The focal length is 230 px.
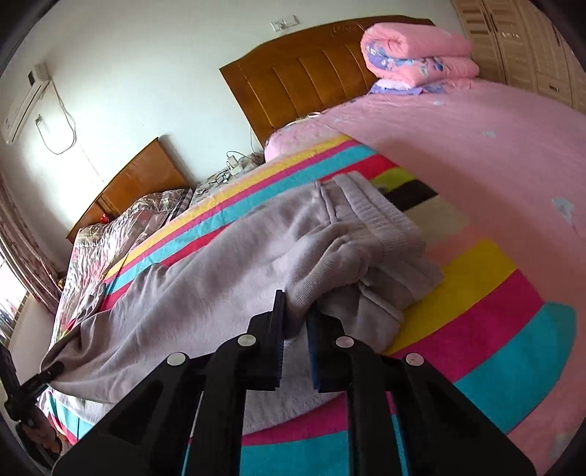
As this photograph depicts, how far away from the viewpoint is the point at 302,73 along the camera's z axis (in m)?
1.102

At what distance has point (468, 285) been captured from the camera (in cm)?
13.8

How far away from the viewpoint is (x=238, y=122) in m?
1.360

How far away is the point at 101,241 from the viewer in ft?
4.201

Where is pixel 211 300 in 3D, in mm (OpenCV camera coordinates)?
(-90, 61, 226)

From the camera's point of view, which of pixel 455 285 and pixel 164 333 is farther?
pixel 164 333

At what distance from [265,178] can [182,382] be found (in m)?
0.420

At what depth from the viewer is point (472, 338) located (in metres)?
0.111

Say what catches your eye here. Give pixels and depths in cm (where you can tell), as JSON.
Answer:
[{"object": "pink sheet", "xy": [476, 139], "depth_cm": 40.0}, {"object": "ribbed waistband", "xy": [374, 216]}, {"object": "pants", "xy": [183, 293], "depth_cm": 23.8}]

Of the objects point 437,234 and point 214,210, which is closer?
point 437,234

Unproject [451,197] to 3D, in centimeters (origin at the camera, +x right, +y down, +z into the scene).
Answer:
(27.4, -7.9, 32.2)

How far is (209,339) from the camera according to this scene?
0.192 metres

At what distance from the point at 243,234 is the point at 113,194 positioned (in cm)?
183.5

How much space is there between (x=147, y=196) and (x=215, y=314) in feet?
5.214

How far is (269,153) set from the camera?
1.058 m

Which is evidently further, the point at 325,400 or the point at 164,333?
the point at 164,333

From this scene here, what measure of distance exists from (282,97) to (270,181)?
1.082 meters

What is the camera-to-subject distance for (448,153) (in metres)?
0.412
